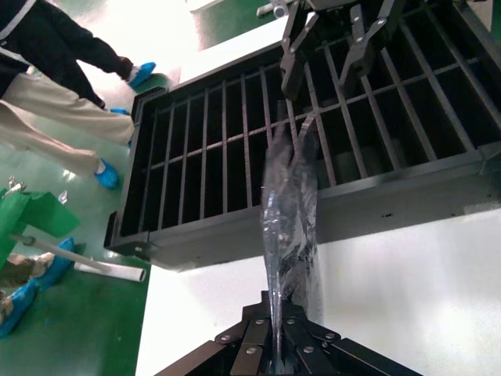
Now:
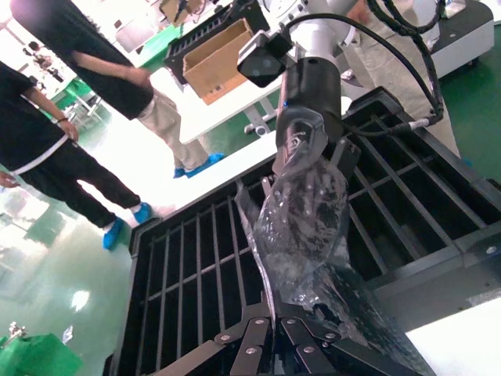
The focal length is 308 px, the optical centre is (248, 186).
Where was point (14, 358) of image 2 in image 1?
[16, 208]
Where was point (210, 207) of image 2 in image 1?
[221, 84]
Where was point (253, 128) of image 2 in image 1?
[269, 10]
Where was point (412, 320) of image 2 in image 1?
[405, 219]
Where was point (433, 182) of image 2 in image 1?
[470, 86]
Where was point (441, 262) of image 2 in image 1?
[459, 165]
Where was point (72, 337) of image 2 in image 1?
[67, 201]
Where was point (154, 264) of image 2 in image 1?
[157, 135]
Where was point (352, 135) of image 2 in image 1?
[393, 22]
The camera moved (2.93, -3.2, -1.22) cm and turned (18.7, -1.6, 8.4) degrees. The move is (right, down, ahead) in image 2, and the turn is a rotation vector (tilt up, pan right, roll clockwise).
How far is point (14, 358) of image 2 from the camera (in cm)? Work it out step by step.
Match in image 1: (16, 208)
Lens distortion: small
With the camera's turn undone = (16, 208) rotated by (-18.7, 1.6, -8.4) degrees = (21, 351)
Parallax in x = 21 - 14 = 7 px, too small to triangulate
Estimated depth ≈ 91.5 cm
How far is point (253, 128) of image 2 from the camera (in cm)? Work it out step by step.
Match in image 1: (269, 10)
Lens distortion: small
With the camera's turn undone = (269, 10) rotated by (-18.7, 1.6, -8.4) degrees = (259, 124)
Parallax in x = 259 - 253 = 6 px, too small to triangulate
Estimated depth ≈ 248.1 cm
